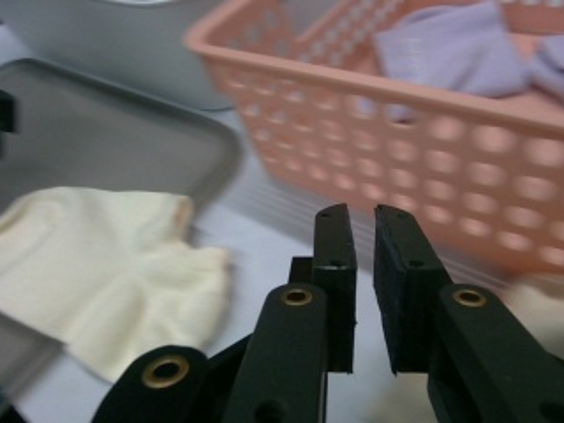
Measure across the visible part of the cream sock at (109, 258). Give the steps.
Physical span: about 8.0 cm
Opposite edges: (58, 341), (150, 193)
Span in the image = sqrt((150 - 58)^2 + (341 - 193)^2) = 174 px
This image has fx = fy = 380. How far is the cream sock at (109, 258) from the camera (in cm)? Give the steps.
Depth = focal length * physical span / span in the image = 380 * 8.0 / 174 = 17.5 cm
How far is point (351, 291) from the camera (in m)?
0.078
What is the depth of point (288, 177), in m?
0.202
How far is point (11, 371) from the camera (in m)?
0.165
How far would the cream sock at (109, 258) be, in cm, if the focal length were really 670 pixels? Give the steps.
Depth = focal length * physical span / span in the image = 670 * 8.0 / 174 = 30.8 cm
